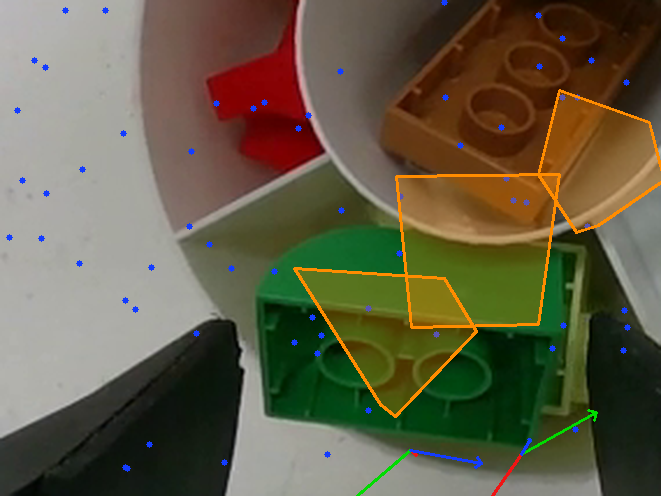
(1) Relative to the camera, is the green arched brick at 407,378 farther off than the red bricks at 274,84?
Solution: no
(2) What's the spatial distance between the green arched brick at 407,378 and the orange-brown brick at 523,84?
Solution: about 0.058 meters
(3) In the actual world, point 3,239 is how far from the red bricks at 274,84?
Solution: about 0.152 meters
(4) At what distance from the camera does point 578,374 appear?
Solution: about 0.159 meters
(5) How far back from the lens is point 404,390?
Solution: about 0.156 meters
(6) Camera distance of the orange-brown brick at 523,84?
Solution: about 0.167 meters
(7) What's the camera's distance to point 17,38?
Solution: about 0.300 meters
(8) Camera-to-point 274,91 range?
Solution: about 0.189 meters
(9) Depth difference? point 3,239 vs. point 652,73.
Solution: about 0.127 meters
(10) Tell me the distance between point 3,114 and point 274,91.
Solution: about 0.147 meters
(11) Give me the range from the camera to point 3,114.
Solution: about 0.304 meters
